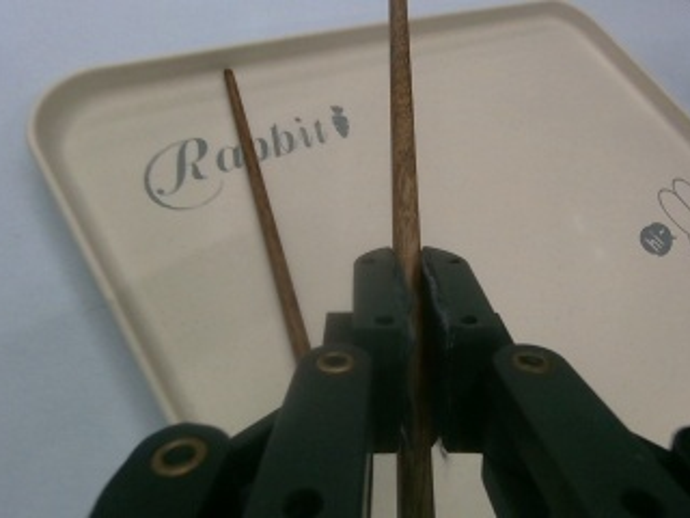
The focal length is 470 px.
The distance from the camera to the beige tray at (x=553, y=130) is 28 centimeters.
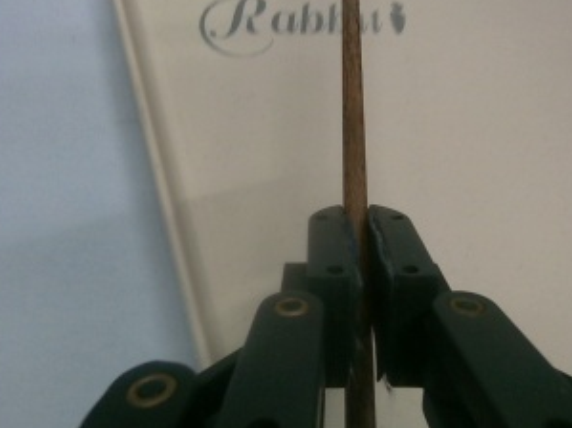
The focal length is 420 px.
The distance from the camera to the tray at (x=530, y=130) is 20 centimeters.
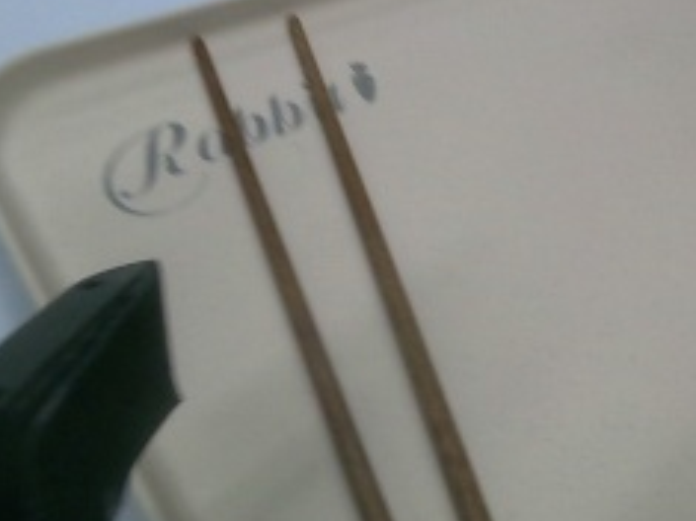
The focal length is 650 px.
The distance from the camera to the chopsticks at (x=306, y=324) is 17 centimeters.
